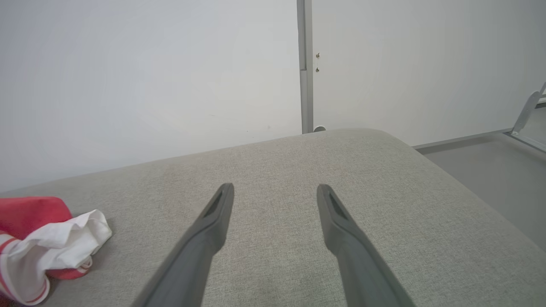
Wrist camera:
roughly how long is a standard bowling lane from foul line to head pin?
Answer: It's about 60 feet, or roughly 18.3 metres.
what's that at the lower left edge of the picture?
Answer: It's a crumpled piece of red and white fabric, probably a garment.
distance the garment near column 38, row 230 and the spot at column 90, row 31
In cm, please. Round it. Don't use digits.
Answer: forty-three centimetres
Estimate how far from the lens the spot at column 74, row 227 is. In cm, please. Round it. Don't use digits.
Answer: twenty-one centimetres
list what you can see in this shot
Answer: A grey table surface, a crumpled red and white cloth, two dark gripper fingers, and white panels with a grey vertical post behind.
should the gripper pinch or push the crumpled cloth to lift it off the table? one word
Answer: Pinch
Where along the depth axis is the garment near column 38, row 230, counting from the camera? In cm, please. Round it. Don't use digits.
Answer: nineteen centimetres
